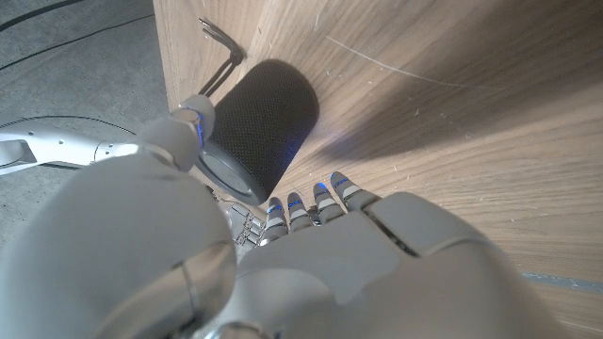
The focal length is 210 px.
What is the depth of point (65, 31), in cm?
111.3
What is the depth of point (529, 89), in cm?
11.7
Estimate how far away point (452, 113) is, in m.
0.15
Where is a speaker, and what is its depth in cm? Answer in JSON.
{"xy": [267, 111], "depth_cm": 16.4}
